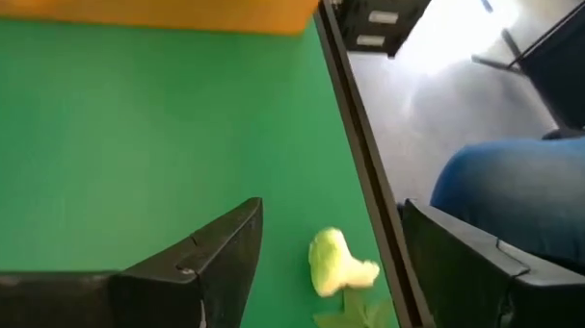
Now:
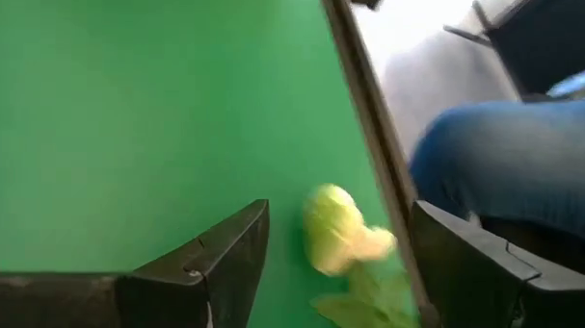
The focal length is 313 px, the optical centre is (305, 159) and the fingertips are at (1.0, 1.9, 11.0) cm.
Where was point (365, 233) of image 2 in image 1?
[357, 266]
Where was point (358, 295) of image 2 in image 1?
[350, 314]
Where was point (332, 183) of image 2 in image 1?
[333, 226]
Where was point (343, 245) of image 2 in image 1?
[337, 274]
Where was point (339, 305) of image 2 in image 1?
[335, 321]
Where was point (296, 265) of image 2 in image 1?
[302, 291]
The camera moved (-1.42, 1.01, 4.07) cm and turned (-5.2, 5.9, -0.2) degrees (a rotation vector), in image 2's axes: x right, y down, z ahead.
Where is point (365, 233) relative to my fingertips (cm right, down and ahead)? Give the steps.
Same point in image 1: (357, 266)
Lens distortion: small
Corrected for the turn = (357, 266) rotated by (5.2, -5.9, 0.2) degrees = (323, 234)
Disparity in x = 323 - 365 = -42 px
Pixels from centre = 323 - 305 = 18 px
Depth = (focal length * move right - pixels from centre * move ahead) / disparity = (313 * (-1.42) - 18 * 4.07) / (-42) = (-444.46 - 73.26) / (-42) = -517.72 / (-42) = 12.3 cm
Right of the camera = (x - centre x) * depth / focal length = (365 - 305) * 12.3 / 313 = 2.4 cm
Down from the camera = (y - centre y) * depth / focal length = (233 - 159) * 12.3 / 313 = 2.9 cm
Offset = (right, down, depth) - fingertips = (2.4, 2.9, 12.3) - (1.0, 1.9, 11.0) = (1.4, 1.0, 1.3) cm
Between the fingers? maybe
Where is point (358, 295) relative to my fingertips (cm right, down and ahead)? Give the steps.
Same point in image 1: (350, 314)
Lens distortion: small
Corrected for the turn = (350, 314) rotated by (5.2, -5.9, 0.2) degrees = (316, 279)
Disparity in x = 316 - 358 = -42 px
Pixels from centre = 316 - 305 = 11 px
Depth = (focal length * move right - pixels from centre * move ahead) / disparity = (313 * (-1.42) - 11 * 4.07) / (-42) = (-444.46 - 44.77) / (-42) = -489.23 / (-42) = 11.6 cm
Right of the camera = (x - centre x) * depth / focal length = (358 - 305) * 11.6 / 313 = 2.0 cm
Down from the camera = (y - centre y) * depth / focal length = (295 - 159) * 11.6 / 313 = 5.0 cm
Offset = (right, down, depth) - fingertips = (2.0, 5.0, 11.6) - (1.0, 1.9, 11.0) = (1.0, 3.1, 0.6) cm
Between the fingers? no
